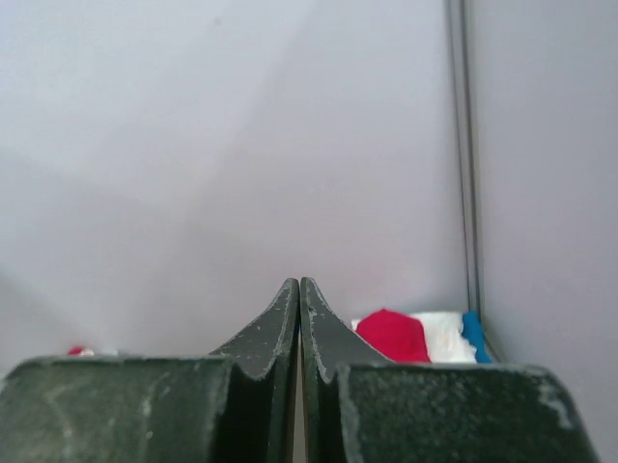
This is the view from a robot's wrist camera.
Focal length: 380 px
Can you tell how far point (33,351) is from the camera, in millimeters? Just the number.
914
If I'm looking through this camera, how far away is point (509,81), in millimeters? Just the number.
530
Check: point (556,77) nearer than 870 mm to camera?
Yes.
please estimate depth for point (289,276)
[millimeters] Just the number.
841
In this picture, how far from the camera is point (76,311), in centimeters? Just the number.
86.3
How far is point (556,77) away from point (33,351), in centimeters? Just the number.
117.0
